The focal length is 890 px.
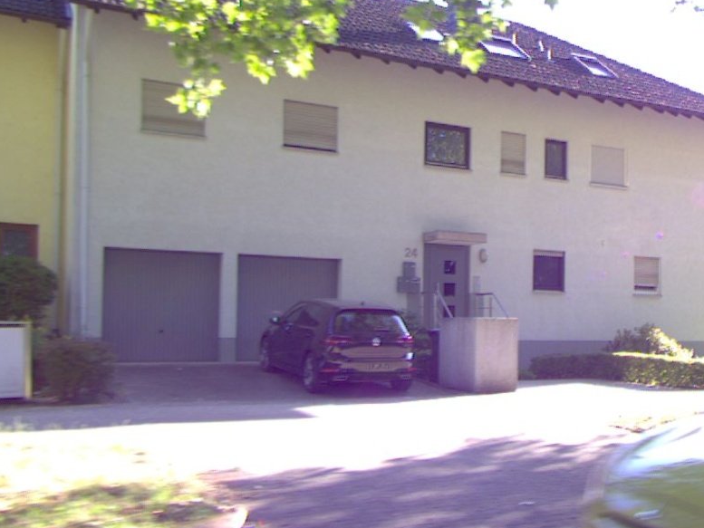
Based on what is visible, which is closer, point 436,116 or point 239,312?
point 239,312

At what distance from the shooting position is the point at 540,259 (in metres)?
21.9

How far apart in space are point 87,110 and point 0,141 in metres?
2.08

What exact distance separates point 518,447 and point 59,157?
13.6 meters

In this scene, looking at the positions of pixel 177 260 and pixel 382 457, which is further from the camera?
pixel 177 260

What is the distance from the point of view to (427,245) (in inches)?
814

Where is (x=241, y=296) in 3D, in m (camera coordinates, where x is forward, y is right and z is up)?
(19.43, -2.19, -0.67)

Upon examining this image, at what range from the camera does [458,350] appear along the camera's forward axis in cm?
1596

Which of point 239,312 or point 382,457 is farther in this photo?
point 239,312

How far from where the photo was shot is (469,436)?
9.56 metres

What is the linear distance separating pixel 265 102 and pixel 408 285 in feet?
15.9

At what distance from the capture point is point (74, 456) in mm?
7611

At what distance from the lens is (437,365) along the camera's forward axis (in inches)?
660

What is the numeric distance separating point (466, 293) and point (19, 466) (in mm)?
14748

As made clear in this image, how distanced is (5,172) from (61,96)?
1.80 m

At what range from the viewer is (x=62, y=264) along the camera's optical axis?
61.1 feet

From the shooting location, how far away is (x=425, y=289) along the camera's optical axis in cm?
2061

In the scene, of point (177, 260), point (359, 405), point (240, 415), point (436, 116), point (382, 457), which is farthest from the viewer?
point (436, 116)

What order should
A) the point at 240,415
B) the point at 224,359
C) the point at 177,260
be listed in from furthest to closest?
the point at 177,260 → the point at 224,359 → the point at 240,415

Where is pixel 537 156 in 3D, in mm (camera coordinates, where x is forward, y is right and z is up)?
(21760, 4587, 2575)

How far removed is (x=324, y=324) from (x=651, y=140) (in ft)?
41.9

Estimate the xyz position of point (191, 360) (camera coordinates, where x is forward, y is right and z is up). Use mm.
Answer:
(17278, -2825, -1733)

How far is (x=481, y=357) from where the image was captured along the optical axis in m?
15.6
